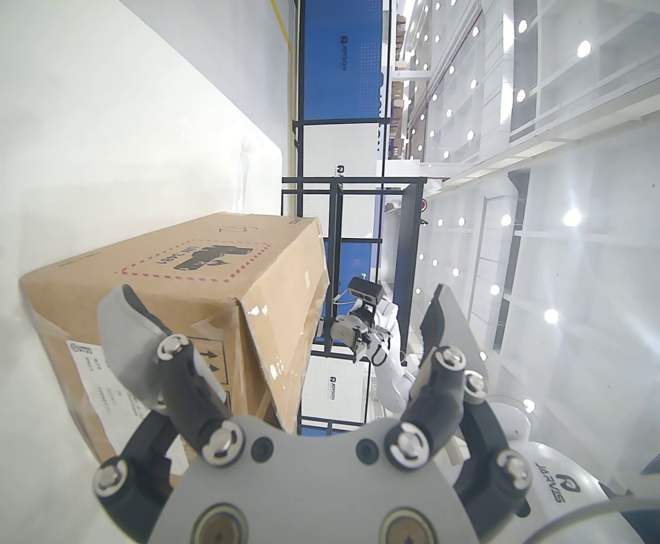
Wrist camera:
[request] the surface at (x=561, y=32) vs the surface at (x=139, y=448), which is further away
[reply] The surface at (x=561, y=32).
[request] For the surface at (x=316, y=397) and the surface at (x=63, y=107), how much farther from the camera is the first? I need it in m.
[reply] 3.18 m.
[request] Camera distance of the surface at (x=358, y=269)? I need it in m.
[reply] 3.11 m.
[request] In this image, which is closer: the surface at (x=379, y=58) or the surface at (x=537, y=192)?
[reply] The surface at (x=379, y=58).
